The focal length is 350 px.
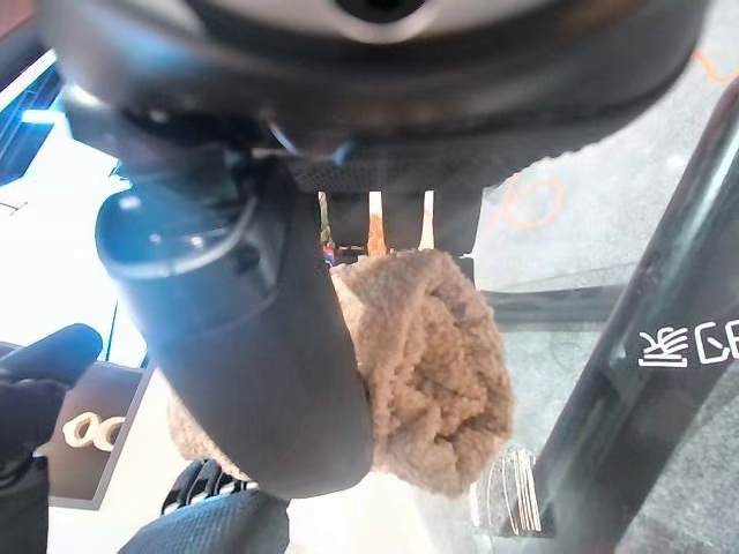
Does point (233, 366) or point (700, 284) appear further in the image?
point (700, 284)

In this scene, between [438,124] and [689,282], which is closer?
[438,124]

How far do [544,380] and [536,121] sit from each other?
2.244ft

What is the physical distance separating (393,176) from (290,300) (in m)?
0.032

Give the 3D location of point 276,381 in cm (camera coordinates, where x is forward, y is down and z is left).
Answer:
(7.2, 1.9, 1.9)

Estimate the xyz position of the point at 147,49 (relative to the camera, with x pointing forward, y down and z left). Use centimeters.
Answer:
(4.4, -3.1, 2.9)

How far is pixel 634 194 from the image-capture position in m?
0.630

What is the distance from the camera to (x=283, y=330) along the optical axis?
0.223ft

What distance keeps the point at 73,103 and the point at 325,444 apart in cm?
8.1

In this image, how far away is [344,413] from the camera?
0.085 m

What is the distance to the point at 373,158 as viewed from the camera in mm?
61

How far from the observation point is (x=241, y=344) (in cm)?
6.5

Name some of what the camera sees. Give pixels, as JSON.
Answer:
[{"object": "cloth", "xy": [433, 368]}]

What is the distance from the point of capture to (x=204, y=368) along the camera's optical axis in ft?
0.219

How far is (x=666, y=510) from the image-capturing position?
7.11 inches

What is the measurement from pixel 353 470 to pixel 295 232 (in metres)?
0.065

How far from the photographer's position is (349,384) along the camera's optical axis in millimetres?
85

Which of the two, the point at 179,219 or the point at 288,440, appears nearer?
the point at 179,219
